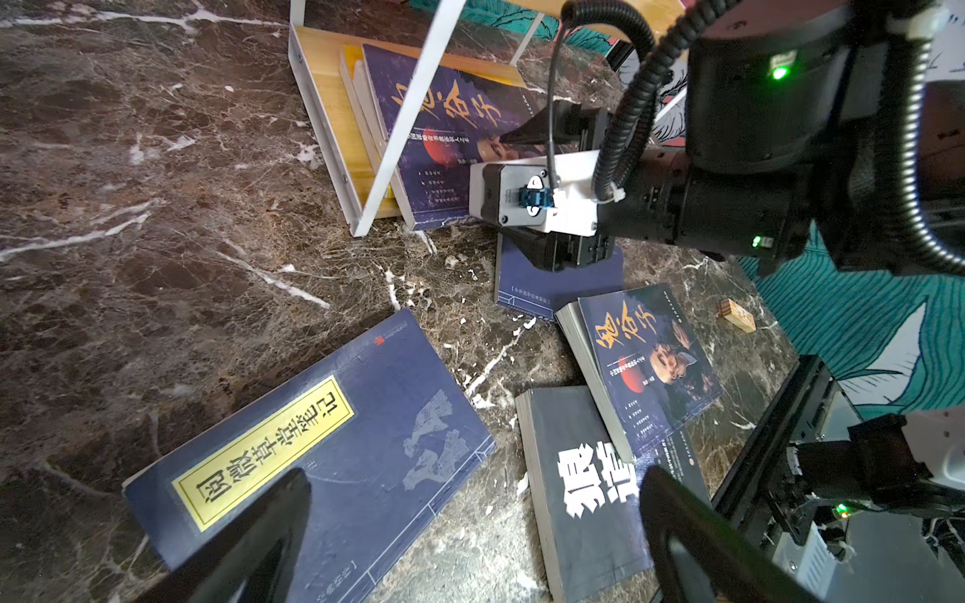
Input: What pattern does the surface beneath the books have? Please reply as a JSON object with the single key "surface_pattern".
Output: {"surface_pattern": "marbled"}
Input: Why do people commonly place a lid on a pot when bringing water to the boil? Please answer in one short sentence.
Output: A lid traps heat, so the water boils more quickly.
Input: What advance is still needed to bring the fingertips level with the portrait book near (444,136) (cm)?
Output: 26.3 cm
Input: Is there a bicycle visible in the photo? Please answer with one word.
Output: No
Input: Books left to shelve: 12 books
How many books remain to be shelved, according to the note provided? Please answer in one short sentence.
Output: There are 12 books left to shelve.
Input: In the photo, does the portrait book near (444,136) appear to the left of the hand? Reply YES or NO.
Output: YES
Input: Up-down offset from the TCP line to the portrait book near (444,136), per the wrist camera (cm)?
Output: up by 6.8 cm
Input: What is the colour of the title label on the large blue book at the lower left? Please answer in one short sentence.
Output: The title label is yellow.
